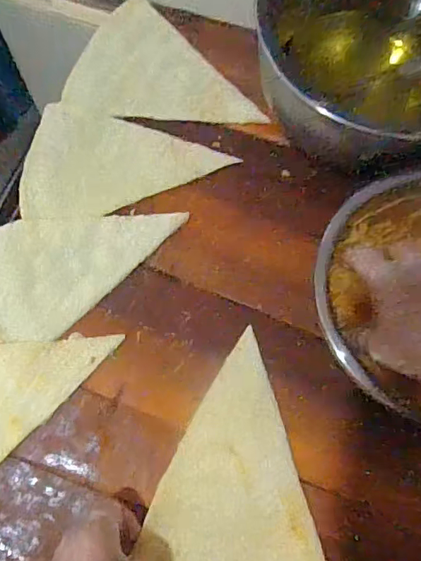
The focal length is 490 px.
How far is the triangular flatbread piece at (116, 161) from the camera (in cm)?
57.3
